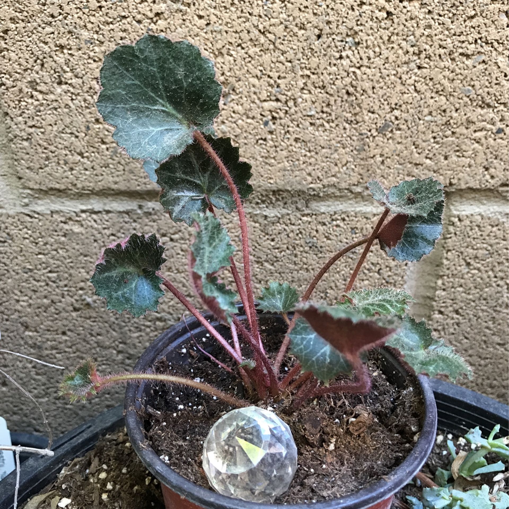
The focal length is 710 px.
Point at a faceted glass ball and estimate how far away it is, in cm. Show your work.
Position in the image: (250, 455)
Edges: (219, 419), (282, 492)
Apparent size = sqrt((282 - 219)**2 + (492 - 419)**2) = 96 px
True size ~ 3.5 cm
Distance from the camera = focal length * true size / apparent size = 710 * 3.5 / 96 = 25.9 cm
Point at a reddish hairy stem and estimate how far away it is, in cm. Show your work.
Position in the image: (241, 224)
Edges: (197, 131), (261, 347)
Apparent size = sqrt((261 - 197)**2 + (347 - 131)**2) = 225 px
True size ~ 9.1 cm
Distance from the camera = focal length * true size / apparent size = 710 * 9.1 / 225 = 28.7 cm
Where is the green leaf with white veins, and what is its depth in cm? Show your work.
Position in the image: (158, 95)
Edges: (131, 157), (181, 40)
Apparent size = sqrt((181 - 131)**2 + (157 - 40)**2) = 127 px
True size ~ 4.8 cm
Distance from the camera = focal length * true size / apparent size = 710 * 4.8 / 127 = 26.8 cm
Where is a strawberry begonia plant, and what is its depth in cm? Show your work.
Position in the image: (219, 181)
Edges: (100, 99), (454, 380)
Apparent size = sqrt((454 - 100)**2 + (380 - 99)**2) = 452 px
True size ~ 17.5 cm
Distance from the camera = focal length * true size / apparent size = 710 * 17.5 / 452 = 27.5 cm
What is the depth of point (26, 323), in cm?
38.6
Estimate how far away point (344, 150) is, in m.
0.364
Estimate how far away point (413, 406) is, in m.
0.294
